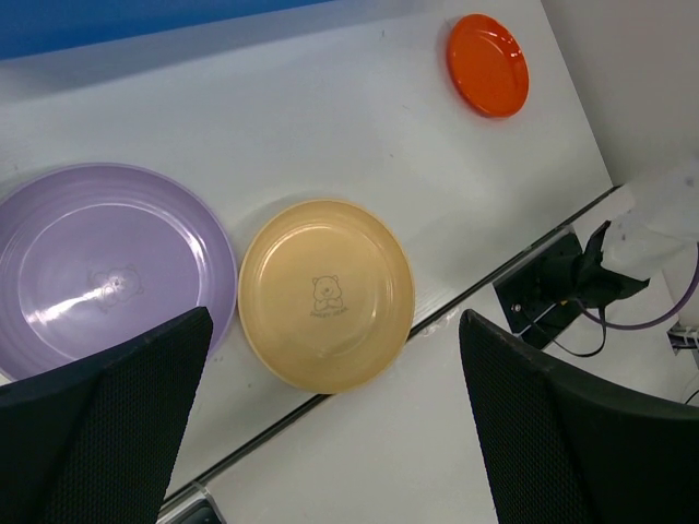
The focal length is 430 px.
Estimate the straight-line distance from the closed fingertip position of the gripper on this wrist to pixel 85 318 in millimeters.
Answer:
296

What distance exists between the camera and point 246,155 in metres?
0.437

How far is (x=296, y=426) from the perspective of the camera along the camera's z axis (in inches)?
16.78

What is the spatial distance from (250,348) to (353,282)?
0.132 m

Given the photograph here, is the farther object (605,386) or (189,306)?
(189,306)

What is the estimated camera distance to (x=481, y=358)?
12.1cm

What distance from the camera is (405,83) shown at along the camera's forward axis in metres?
0.545

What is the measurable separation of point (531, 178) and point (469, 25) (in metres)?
0.235

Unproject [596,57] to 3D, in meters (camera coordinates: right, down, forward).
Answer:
(0.406, -0.343, 0.697)

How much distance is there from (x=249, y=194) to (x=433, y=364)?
286 mm

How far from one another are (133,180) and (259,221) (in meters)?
0.119

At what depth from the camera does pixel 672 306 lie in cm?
76.3

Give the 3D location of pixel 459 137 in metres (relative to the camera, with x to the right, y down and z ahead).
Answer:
(0.148, -0.175, 0.579)

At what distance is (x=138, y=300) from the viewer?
0.374 meters

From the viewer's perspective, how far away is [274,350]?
41.8 cm

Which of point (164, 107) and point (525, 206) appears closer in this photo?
point (164, 107)

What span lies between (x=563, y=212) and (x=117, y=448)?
70.2 cm

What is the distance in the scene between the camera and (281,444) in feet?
1.368

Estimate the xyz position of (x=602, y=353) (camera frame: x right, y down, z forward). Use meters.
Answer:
(0.397, 0.137, 0.667)

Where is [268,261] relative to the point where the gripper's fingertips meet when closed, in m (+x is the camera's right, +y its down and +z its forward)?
(-0.075, -0.021, 0.279)

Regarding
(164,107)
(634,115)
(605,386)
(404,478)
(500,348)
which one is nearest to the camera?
(605,386)

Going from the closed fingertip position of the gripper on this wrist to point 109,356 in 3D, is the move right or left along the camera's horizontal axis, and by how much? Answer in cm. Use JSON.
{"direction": "left", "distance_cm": 4.9}

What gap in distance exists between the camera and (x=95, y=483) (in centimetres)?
8.2

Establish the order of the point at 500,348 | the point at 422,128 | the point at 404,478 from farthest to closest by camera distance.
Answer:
the point at 422,128
the point at 404,478
the point at 500,348

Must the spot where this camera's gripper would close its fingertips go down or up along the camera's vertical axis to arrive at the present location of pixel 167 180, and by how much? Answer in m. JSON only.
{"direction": "up", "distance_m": 0.094}

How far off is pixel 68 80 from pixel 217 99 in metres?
0.128
